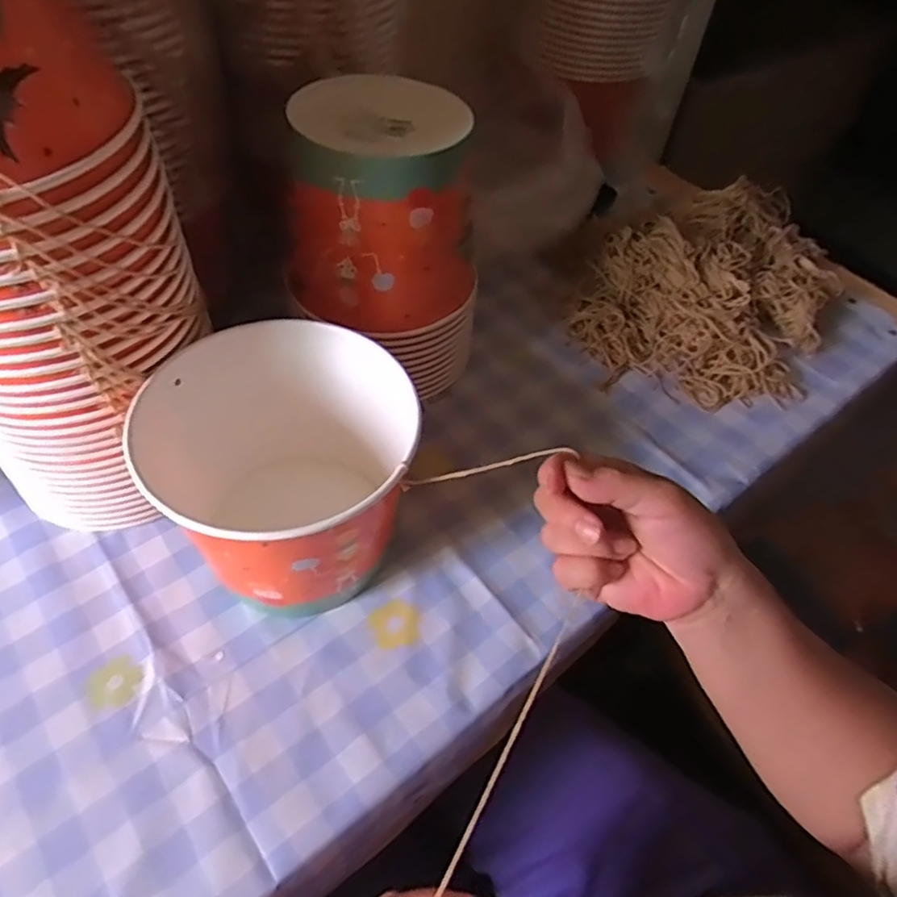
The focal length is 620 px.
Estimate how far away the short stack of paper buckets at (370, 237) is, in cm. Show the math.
Edges: (417, 80), (422, 400)
Actual size ~ 26.0 cm
Apparent size = sqrt((422 - 417)**2 + (400 - 80)**2) = 320 px
Distance from the camera = focal length * actual size / apparent size = 620 * 26.0 / 320 = 50.4 cm
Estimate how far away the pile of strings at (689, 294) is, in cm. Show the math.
Edges: (599, 253), (821, 339)
Actual size ~ 25.0 cm
Apparent size = sqrt((821 - 599)**2 + (339 - 253)**2) = 238 px
Distance from the camera = focal length * actual size / apparent size = 620 * 25.0 / 238 = 65.1 cm
